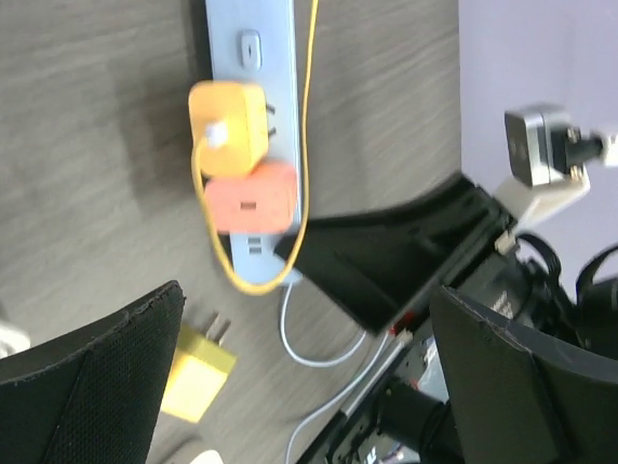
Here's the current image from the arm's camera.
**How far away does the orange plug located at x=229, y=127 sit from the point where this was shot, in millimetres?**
194 millimetres.

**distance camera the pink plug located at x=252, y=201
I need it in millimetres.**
206 millimetres.

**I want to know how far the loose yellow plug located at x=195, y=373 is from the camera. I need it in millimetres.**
241 millimetres.

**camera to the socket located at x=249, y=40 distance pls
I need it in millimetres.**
213 millimetres.

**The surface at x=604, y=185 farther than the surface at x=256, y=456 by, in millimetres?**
150 millimetres.

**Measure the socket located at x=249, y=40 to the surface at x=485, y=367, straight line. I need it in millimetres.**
185 millimetres.

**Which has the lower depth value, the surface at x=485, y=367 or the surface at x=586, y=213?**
The surface at x=485, y=367.

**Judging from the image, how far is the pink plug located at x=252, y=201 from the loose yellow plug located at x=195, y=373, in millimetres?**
108 millimetres.

